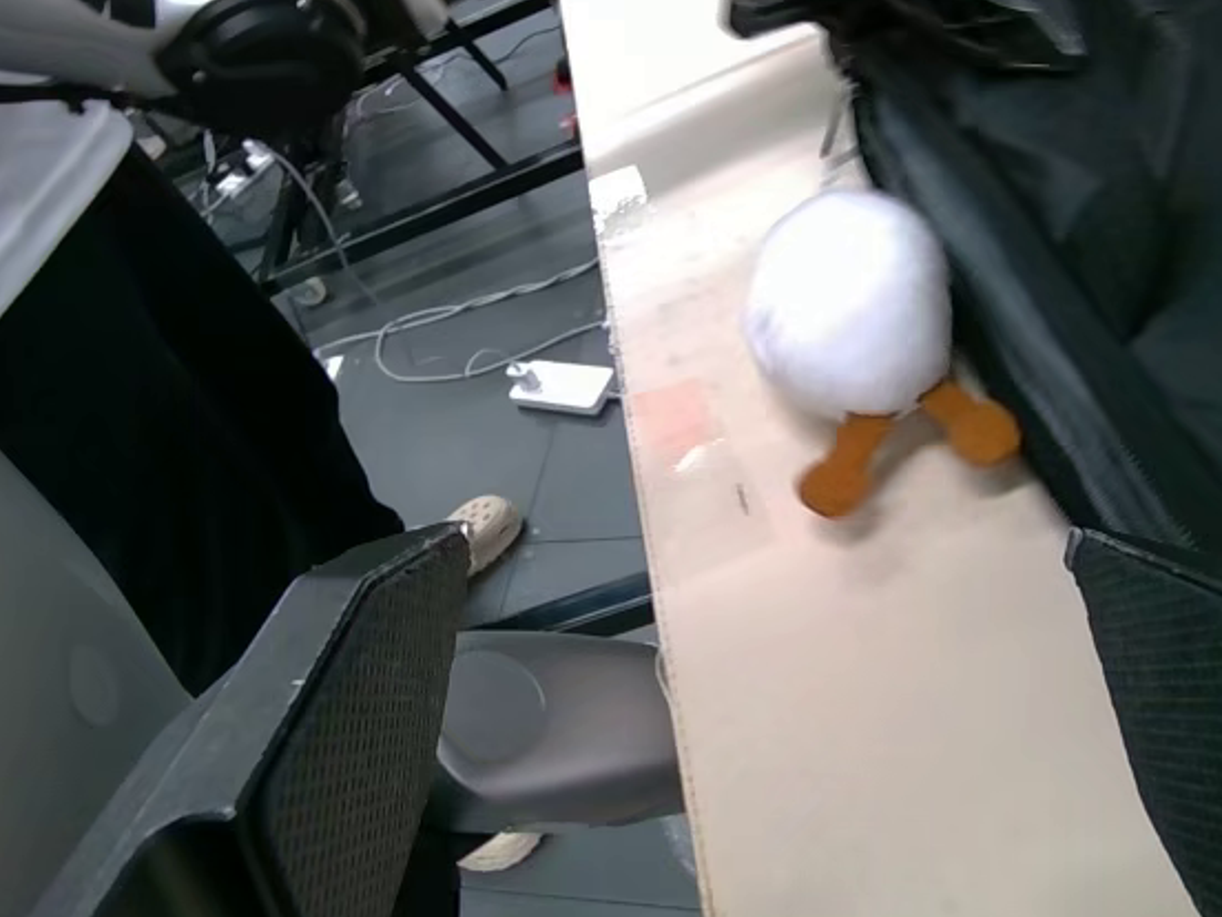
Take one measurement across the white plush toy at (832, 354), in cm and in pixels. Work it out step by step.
Real span ≈ 5.4 cm
Endpoints: (769, 376), (947, 315)
Apparent span = √((947 − 769)² + (376 − 315)²) = 188 px
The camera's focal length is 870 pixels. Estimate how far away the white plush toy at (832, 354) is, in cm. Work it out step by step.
Distance from the camera = focal length × real span / apparent span = 870 × 5.4 / 188 = 25.0 cm
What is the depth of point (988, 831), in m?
0.178
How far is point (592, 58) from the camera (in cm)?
47.1
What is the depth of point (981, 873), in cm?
17.3
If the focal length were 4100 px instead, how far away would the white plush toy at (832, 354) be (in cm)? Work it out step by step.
Distance from the camera = focal length × real span / apparent span = 4100 × 5.4 / 188 = 117.8 cm
